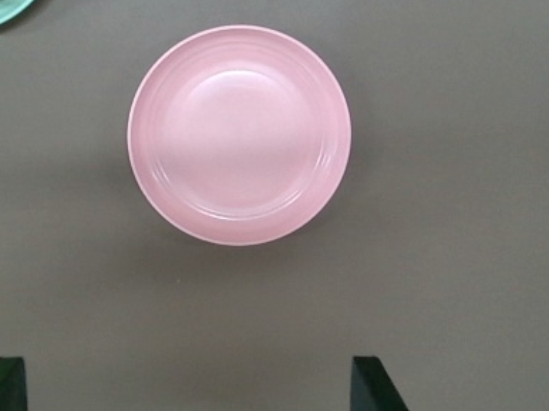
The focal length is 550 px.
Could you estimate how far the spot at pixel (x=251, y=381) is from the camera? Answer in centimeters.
58.2 centimeters
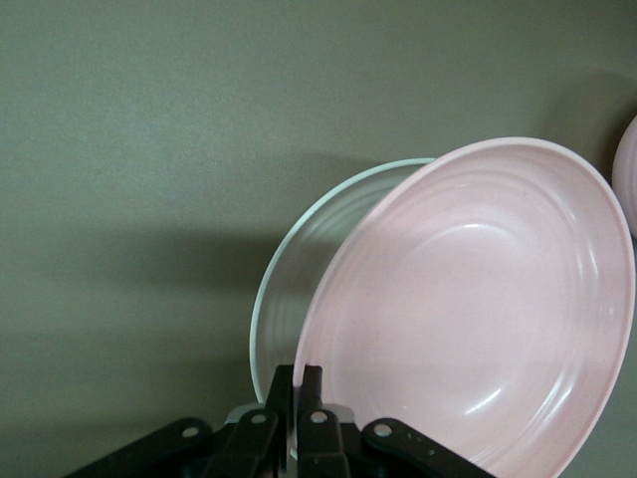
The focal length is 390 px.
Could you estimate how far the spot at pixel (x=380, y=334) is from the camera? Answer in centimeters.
16.8 centimeters
